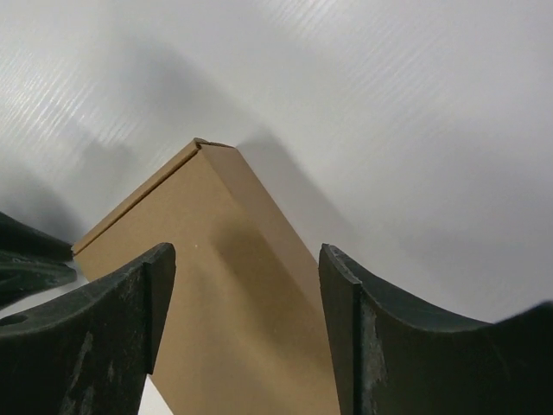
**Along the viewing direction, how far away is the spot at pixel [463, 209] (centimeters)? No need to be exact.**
19 cm from the camera.

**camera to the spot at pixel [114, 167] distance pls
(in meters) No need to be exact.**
That's 0.24 m.

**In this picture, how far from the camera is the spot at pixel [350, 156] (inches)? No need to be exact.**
Roughly 8 in from the viewpoint.

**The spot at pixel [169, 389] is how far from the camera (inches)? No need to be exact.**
7 in.

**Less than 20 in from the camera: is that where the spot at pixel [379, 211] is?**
Yes

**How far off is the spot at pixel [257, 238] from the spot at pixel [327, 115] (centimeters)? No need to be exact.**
They're about 8 cm apart.

